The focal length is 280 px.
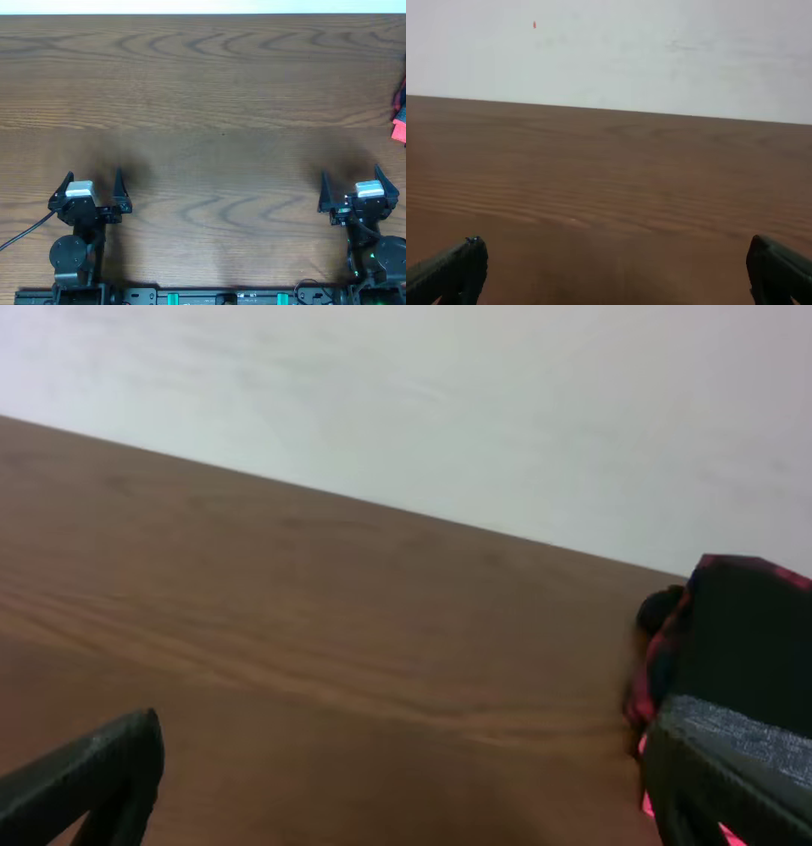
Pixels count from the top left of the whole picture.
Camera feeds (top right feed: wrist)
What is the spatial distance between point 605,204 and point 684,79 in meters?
0.347

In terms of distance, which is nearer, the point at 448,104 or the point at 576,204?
the point at 576,204

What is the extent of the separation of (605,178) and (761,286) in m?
0.326

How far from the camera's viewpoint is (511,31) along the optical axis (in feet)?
1.787

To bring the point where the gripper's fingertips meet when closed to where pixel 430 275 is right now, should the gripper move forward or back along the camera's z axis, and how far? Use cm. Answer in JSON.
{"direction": "back", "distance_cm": 2.3}

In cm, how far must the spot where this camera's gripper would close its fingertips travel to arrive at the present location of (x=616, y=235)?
22.7

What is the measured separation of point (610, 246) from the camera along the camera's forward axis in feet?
0.982

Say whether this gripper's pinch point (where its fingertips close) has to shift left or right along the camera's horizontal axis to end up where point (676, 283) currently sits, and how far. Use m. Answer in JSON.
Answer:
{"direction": "right", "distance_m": 0.065}

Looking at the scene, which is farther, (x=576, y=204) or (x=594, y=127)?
(x=594, y=127)

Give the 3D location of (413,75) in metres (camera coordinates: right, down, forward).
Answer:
(-0.431, -0.169, 0.605)

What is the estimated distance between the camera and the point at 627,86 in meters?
0.585

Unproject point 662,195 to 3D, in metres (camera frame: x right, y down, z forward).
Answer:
(0.074, 0.059, 0.377)

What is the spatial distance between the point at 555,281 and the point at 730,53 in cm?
51.4

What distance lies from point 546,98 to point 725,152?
1.265ft

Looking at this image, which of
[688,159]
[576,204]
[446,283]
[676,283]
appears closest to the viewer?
[446,283]

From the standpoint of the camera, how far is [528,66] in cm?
57.6

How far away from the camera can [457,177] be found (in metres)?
0.391

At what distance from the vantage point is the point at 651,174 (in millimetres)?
414

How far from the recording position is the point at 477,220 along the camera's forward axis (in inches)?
12.70

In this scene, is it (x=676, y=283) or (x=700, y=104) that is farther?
(x=700, y=104)

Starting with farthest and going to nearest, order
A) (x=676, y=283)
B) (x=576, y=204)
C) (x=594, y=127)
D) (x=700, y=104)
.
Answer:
1. (x=700, y=104)
2. (x=594, y=127)
3. (x=576, y=204)
4. (x=676, y=283)

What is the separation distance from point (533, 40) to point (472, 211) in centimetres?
36.6

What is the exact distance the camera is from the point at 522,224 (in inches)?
12.61

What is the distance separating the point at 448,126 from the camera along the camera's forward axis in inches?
20.44

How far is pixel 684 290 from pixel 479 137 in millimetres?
409

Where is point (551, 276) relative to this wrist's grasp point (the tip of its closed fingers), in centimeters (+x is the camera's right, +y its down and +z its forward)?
(-5.6, 8.6, 17.1)

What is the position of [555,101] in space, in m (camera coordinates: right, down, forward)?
(-0.117, -0.114, 0.613)
